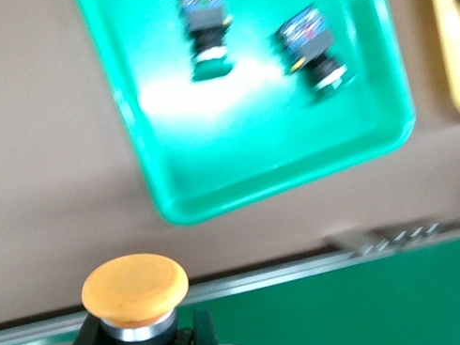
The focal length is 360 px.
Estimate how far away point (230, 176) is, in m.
0.362
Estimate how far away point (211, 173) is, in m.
0.361
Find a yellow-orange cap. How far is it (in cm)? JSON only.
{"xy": [134, 290], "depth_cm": 13.6}
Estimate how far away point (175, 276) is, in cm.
14.2
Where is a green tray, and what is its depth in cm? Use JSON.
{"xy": [268, 150], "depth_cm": 35.9}
